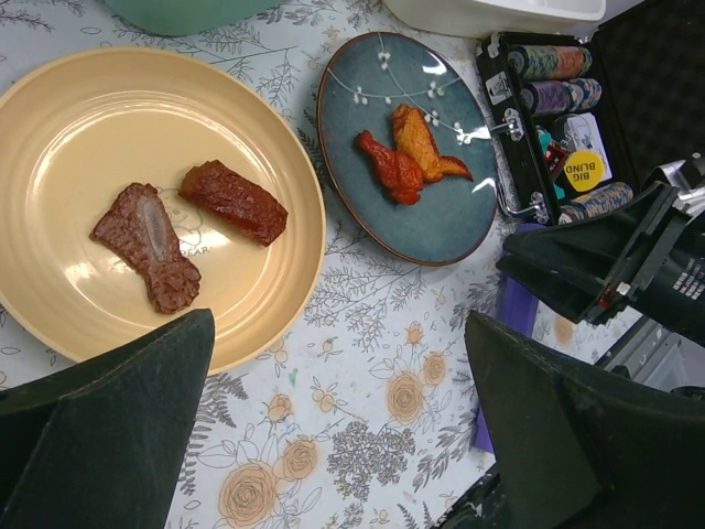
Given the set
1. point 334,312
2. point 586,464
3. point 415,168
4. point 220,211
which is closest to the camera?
point 586,464

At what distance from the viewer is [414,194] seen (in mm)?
365

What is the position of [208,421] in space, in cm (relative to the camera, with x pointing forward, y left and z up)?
(27.2, 8.6, -9.7)

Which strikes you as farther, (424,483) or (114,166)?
(424,483)

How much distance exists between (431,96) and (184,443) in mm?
390

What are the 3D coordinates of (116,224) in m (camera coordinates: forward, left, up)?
(0.248, 0.132, 0.026)

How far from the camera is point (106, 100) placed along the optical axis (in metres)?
0.258

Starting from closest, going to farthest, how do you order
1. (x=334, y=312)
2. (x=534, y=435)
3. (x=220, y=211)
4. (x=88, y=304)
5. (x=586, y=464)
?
(x=586, y=464) < (x=534, y=435) < (x=88, y=304) < (x=220, y=211) < (x=334, y=312)

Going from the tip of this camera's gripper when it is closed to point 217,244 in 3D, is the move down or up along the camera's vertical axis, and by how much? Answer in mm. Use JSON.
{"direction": "up", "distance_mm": 34}

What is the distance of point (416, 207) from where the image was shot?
39.0 cm

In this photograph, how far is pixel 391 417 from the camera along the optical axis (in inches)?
13.89

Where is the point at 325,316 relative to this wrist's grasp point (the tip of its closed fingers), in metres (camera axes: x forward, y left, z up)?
(0.182, 0.013, -0.019)

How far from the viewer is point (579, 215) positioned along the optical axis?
0.492 m

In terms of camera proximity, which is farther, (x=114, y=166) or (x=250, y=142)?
(x=250, y=142)

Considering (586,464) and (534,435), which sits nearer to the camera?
(586,464)

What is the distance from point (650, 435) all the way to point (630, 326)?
672 mm

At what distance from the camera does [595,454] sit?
74mm

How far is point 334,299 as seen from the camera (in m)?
0.338

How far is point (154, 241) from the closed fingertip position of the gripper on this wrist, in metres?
0.160

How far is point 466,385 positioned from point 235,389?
226 millimetres

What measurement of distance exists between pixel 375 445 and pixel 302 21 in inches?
13.90

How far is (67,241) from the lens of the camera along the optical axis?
0.243m

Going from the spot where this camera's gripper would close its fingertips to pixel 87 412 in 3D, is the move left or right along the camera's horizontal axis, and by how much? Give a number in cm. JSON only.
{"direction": "left", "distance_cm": 4.5}

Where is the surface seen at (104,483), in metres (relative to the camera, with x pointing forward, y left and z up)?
(0.082, 0.046, -0.041)

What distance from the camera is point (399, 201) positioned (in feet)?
1.198

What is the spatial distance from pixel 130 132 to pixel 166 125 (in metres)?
0.023

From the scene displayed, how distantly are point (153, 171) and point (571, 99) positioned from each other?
1.631 feet
